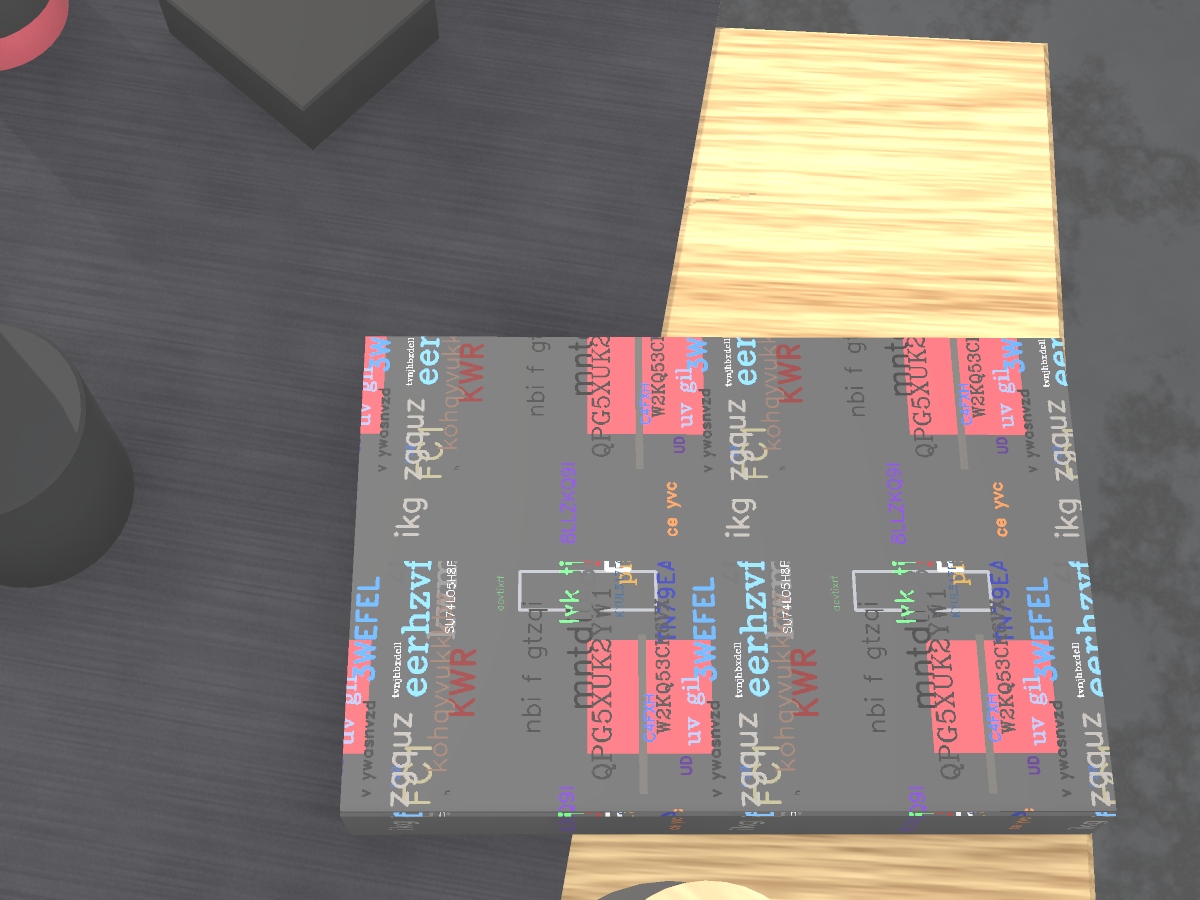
What's the camera's distance to the book located at <720, 590>? [cm]
about 46 cm
What's the camera's distance to point <590, 667>? [cm]
about 45 cm
What's the camera's distance to point <623, 832>? [cm]
about 46 cm
